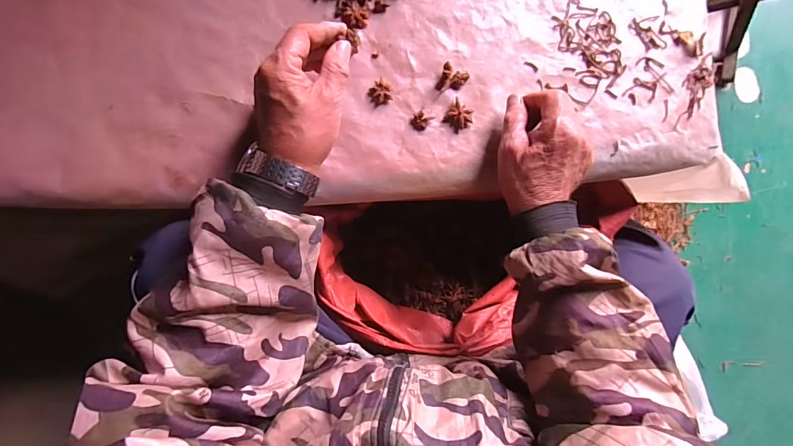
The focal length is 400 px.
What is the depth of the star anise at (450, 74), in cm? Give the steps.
Opposite edges: (451, 63), (436, 89)
True size ≈ 3.1 cm
Size in the image = √((451 - 436)² + (89 - 63)²) = 30 px
Depth = focal length · true size / size in the image = 400 · 3.1 / 30 = 41.3 cm
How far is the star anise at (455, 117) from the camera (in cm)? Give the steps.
Opposite edges: (449, 106), (471, 124)
True size ≈ 3.0 cm
Size in the image = √((471 - 449)² + (124 - 106)²) = 28 px
Depth = focal length · true size / size in the image = 400 · 3.0 / 28 = 42.9 cm
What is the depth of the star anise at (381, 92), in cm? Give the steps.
Opposite edges: (370, 102), (390, 84)
True size ≈ 2.7 cm
Size in the image = √((390 - 370)² + (102 - 84)²) = 27 px
Depth = focal length · true size / size in the image = 400 · 2.7 / 27 = 40.0 cm
